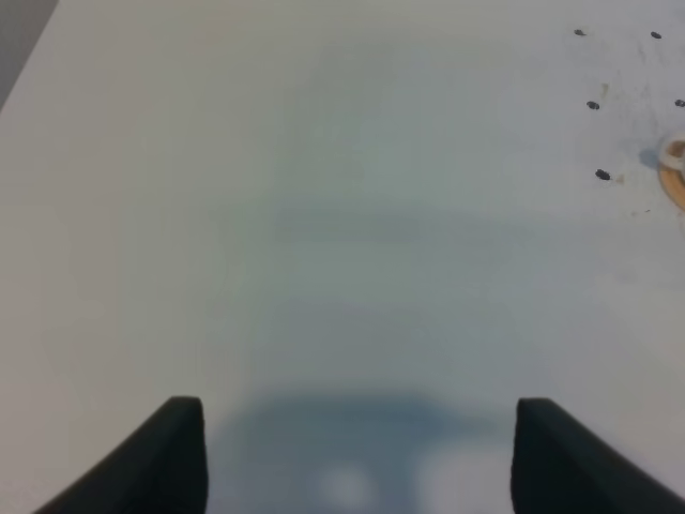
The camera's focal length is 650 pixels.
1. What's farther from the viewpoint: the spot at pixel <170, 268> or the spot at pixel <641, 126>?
The spot at pixel <641, 126>.
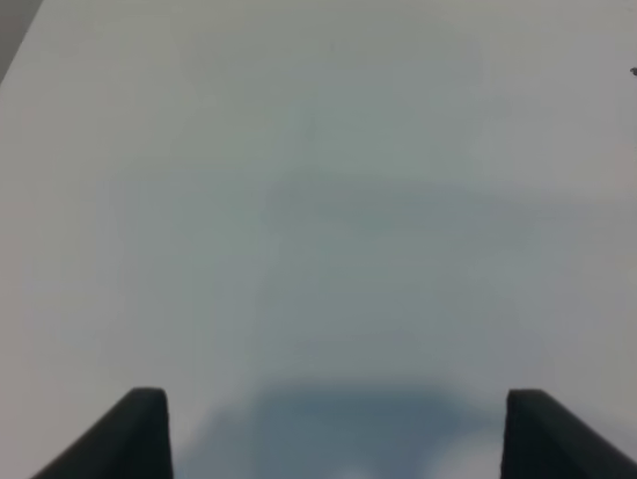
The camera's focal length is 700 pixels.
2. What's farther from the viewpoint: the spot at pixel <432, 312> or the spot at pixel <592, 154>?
The spot at pixel <592, 154>.
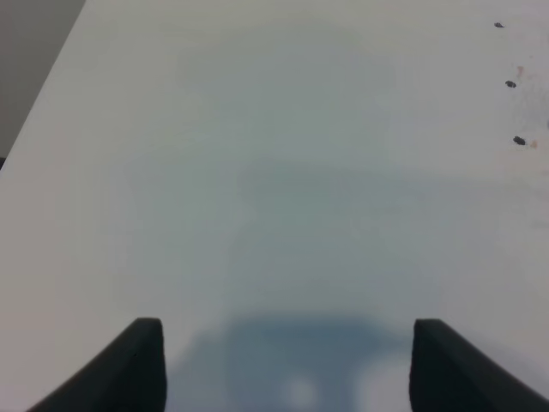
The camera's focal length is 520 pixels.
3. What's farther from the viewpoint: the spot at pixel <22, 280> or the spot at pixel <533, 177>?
The spot at pixel <533, 177>.
